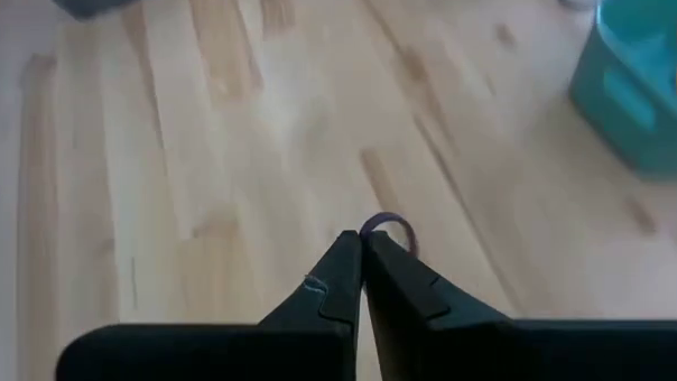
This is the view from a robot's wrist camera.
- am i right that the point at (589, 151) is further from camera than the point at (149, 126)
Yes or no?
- No
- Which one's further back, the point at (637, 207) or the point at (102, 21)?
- The point at (102, 21)
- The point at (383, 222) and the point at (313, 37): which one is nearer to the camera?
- The point at (383, 222)
